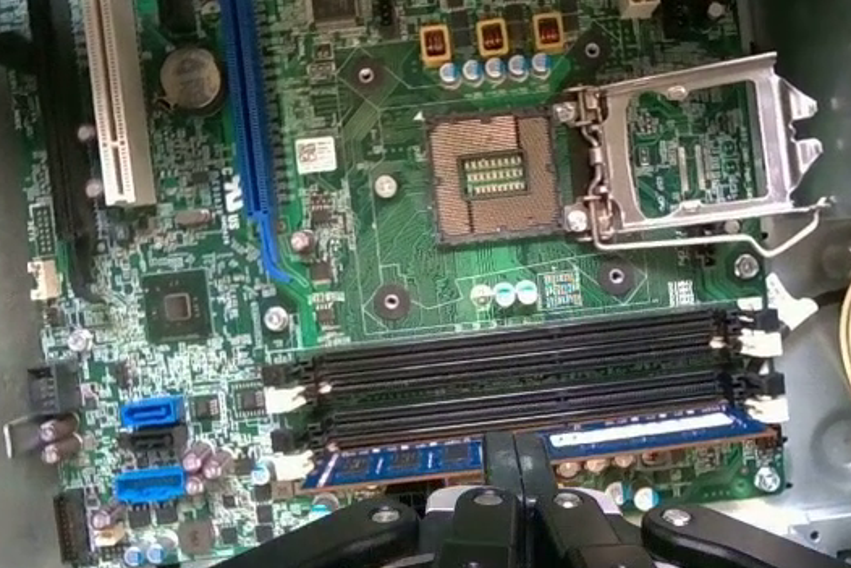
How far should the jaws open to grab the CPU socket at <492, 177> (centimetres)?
Approximately 3.9 cm.
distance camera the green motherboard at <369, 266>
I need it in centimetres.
Roughly 21.3 cm from the viewpoint.
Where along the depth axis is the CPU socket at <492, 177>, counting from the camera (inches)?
Depth: 8.3 in.
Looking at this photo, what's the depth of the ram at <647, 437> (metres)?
0.185 m, roughly.
